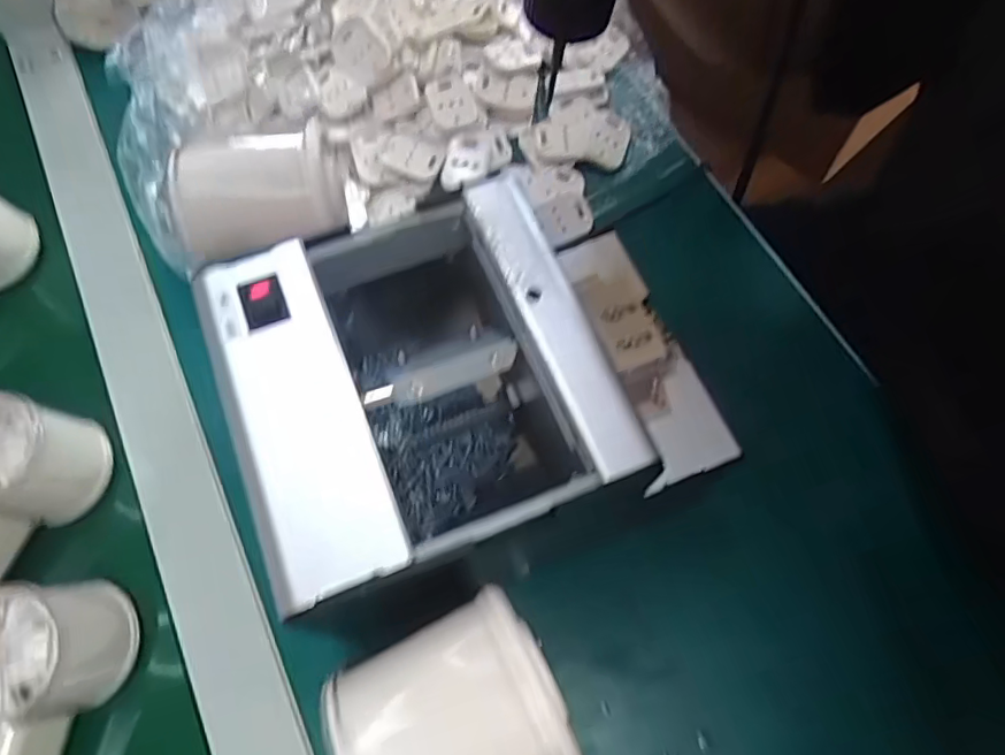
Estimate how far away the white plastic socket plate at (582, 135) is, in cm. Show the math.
Edges: (520, 137), (627, 151)
True span ~ 7.3 cm
Span in pixels = sqrt((627 - 520)**2 + (151 - 137)**2) = 108 px
Focal length ~ 650 px
Depth = focal length * true span / span in pixels = 650 * 7.3 / 108 = 43.9 cm
